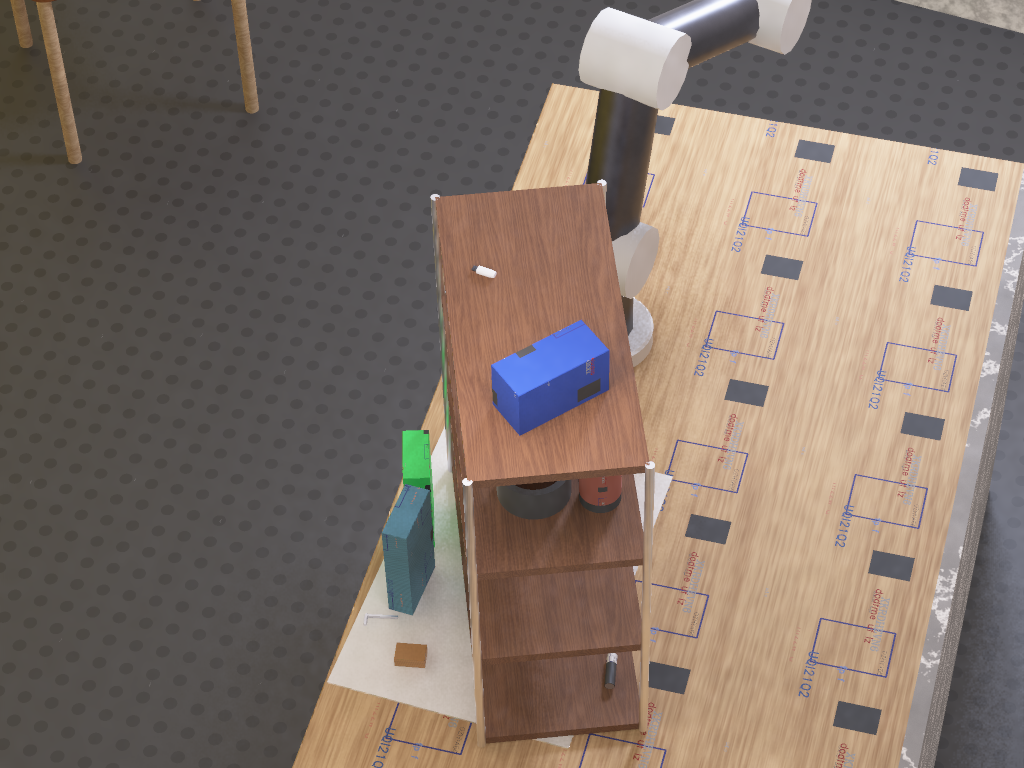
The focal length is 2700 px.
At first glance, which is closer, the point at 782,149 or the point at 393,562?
the point at 393,562

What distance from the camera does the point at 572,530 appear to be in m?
3.33

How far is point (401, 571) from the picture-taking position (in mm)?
3645

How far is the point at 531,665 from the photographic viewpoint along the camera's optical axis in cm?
364.2

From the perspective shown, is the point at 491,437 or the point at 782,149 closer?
the point at 491,437

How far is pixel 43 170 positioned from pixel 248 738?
146.6 centimetres

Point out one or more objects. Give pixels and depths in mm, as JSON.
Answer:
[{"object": "battery", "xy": [610, 671], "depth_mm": 3615}]

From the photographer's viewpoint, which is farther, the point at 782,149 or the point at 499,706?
the point at 782,149

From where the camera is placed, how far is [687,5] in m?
3.77

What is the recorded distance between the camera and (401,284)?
17.268 ft

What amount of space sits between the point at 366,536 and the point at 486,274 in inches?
61.77

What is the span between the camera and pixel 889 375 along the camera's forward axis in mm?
3986

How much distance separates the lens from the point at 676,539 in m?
3.80

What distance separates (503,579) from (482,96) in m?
2.26

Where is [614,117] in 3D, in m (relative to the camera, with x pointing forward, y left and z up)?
(3.730, -0.142, 0.368)

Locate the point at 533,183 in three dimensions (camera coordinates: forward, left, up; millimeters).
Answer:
(4263, -34, 316)

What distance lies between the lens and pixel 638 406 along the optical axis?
3.23 metres

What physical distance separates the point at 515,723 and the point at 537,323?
588 millimetres
